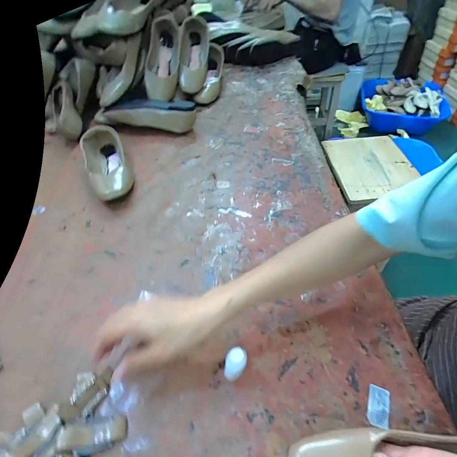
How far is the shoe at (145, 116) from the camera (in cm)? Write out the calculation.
Opposite edges: (97, 112), (194, 124)
Real size across the line of sight: about 26.0 cm
Size in the image = sqrt((194 - 97)^2 + (124 - 112)^2) = 98 px
Focal length: about 270 px
Depth = focal length * real size / size in the image = 270 * 26.0 / 98 = 71.6 cm
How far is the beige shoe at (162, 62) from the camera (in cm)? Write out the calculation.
Opposite edges: (165, 14), (160, 101)
Real size across the line of sight: about 24.7 cm
Size in the image = sqrt((165 - 160)^2 + (101 - 14)^2) = 87 px
Depth = focal length * real size / size in the image = 270 * 24.7 / 87 = 76.7 cm
